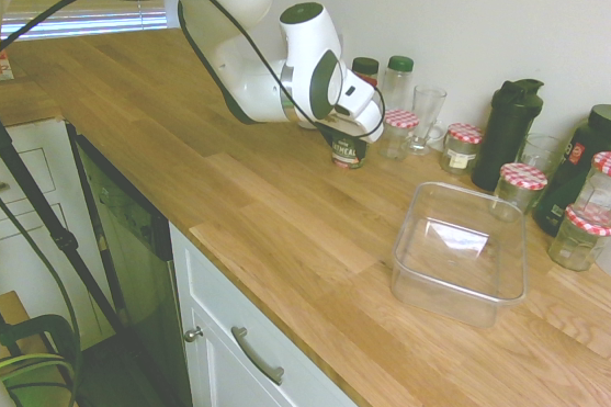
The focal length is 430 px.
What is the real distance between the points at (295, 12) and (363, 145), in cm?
30.3
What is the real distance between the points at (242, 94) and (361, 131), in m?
0.24
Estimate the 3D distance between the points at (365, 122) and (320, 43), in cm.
16.6
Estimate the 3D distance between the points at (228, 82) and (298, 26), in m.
0.13
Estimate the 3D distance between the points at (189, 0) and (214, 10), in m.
0.03
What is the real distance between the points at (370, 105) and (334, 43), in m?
0.13
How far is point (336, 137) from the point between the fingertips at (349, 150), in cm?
4.1
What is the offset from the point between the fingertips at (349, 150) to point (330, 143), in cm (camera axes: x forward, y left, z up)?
0.0, 4.1, 1.7
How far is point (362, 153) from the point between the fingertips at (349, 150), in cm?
5.7
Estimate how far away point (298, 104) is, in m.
0.64
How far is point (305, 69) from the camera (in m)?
0.62
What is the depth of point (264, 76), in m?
0.65
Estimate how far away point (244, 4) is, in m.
0.44
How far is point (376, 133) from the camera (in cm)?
78.7
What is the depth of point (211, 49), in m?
0.55
